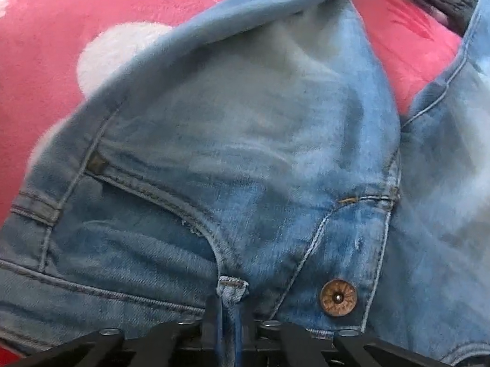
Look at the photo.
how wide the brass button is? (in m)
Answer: 0.019 m.
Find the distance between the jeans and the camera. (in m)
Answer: 0.187 m.
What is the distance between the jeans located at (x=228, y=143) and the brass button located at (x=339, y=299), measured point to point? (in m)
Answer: 0.100 m.
